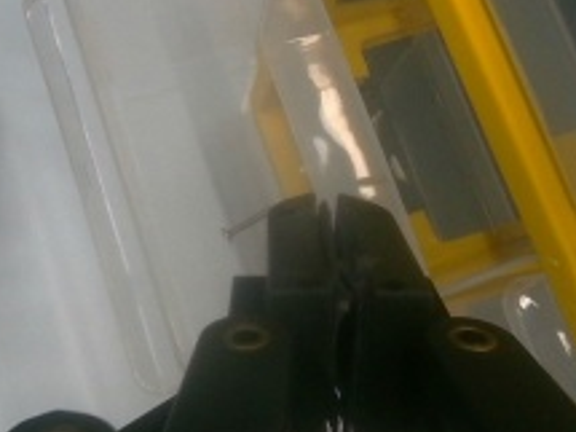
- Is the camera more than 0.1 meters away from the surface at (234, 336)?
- nope
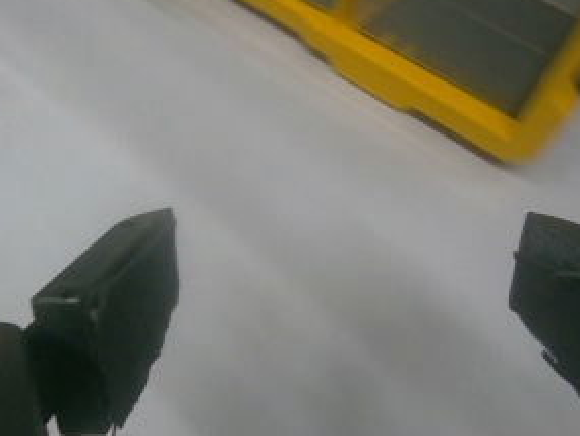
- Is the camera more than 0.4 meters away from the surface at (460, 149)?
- nope
